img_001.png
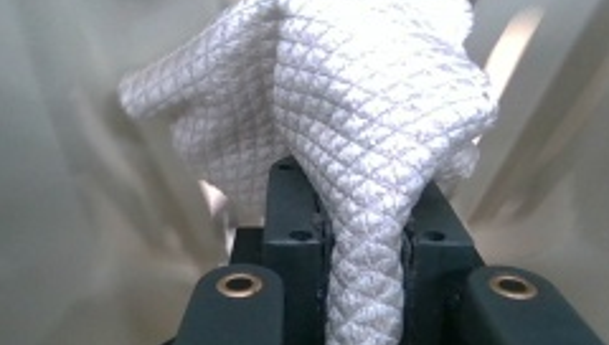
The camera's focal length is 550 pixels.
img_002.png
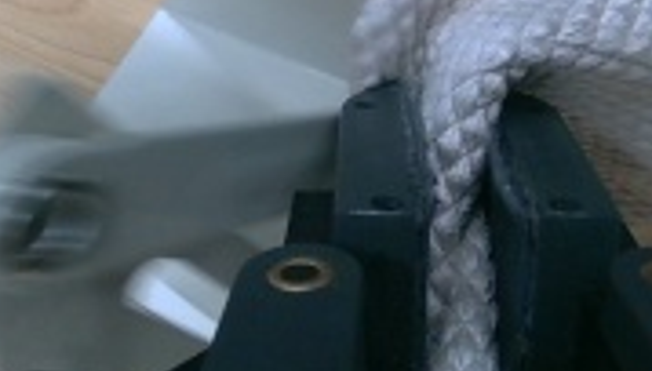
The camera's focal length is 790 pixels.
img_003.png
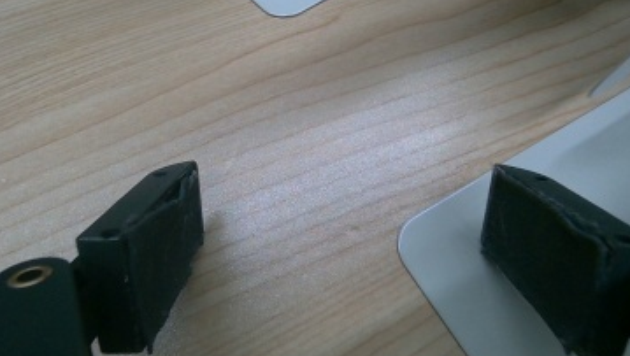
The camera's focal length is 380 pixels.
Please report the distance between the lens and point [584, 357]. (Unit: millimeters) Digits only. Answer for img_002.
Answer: 78
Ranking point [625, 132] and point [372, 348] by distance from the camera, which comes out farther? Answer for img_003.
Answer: point [625, 132]
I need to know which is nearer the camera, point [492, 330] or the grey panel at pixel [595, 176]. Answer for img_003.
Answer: point [492, 330]
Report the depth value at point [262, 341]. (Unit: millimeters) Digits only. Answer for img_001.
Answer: 63
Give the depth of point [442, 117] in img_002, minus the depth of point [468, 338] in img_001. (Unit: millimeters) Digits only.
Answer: 28
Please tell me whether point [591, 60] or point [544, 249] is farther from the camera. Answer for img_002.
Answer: point [591, 60]
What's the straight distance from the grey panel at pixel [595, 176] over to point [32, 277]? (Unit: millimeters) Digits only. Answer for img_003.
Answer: 144
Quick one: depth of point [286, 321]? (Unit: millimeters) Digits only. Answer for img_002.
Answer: 68
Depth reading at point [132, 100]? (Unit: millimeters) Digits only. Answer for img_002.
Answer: 255
